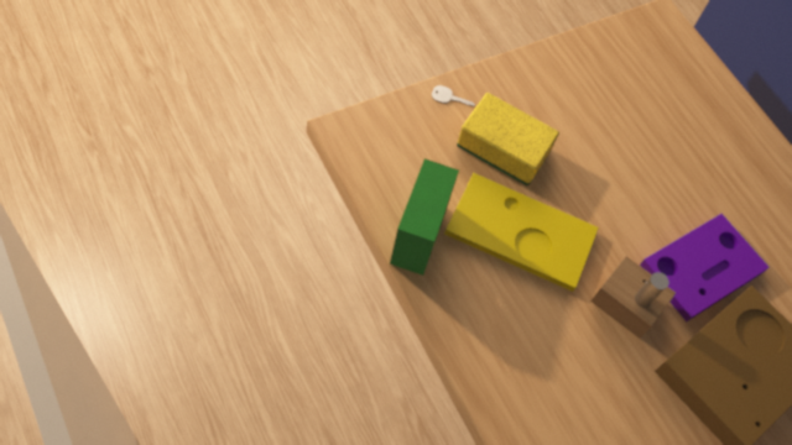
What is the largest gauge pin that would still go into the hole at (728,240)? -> 2 cm
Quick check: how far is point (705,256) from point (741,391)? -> 17 cm
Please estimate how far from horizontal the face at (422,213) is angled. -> 0 degrees
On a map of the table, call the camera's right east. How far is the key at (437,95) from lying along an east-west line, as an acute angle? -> 19 degrees
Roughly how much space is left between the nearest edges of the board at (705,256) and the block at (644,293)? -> 1 cm
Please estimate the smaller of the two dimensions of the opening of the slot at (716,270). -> 1 cm
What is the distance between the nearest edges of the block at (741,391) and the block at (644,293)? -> 4 cm
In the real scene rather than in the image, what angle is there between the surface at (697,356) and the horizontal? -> 0 degrees
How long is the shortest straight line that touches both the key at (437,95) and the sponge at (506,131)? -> 1 cm
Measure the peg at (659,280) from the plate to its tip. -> 5 cm
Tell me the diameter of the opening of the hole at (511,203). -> 2 cm
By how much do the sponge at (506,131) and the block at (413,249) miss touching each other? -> 8 cm
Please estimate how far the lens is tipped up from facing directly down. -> 30 degrees
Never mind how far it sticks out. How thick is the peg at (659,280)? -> 2 cm
